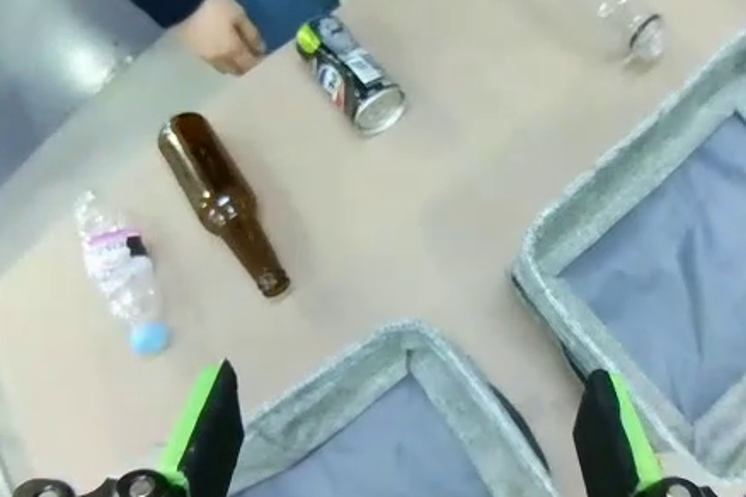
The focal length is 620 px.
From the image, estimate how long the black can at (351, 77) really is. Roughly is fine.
12 centimeters
